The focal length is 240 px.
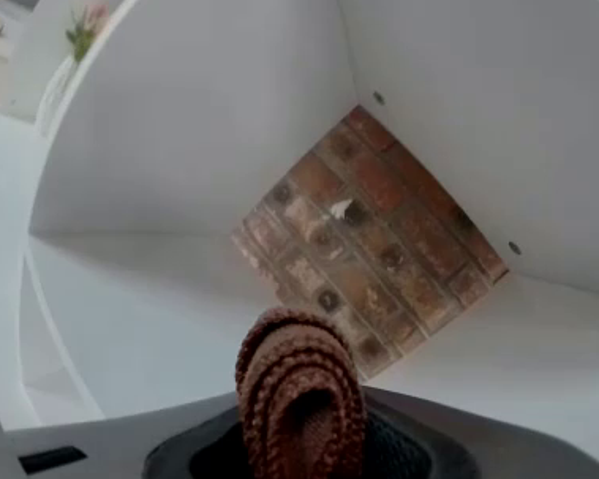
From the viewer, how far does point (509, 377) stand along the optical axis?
4.05 inches

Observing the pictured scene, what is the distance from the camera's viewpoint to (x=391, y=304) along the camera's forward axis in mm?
329

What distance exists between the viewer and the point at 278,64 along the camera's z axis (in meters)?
0.150

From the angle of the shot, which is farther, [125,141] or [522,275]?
[522,275]

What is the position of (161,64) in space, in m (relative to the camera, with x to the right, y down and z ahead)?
(-0.071, -0.091, 0.102)

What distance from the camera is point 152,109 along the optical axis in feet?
0.390

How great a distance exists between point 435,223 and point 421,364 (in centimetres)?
19.7

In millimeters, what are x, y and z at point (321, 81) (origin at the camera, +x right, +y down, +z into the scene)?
(18, -138, 191)

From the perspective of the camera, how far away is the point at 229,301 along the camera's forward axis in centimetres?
22.4

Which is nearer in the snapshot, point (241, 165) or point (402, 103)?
point (402, 103)

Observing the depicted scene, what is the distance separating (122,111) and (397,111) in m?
0.209

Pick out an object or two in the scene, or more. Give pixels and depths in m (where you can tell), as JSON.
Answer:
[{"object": "brick back wall", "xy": [367, 245], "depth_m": 0.341}, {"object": "folded brown ribbed cloth", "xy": [301, 396]}]

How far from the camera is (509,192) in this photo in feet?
0.431

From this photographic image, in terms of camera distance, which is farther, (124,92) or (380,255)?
(380,255)

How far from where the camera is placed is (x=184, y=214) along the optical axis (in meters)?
0.214

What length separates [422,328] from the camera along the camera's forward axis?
31.2 centimetres

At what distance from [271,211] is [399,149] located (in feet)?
0.718

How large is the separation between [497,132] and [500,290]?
0.562ft
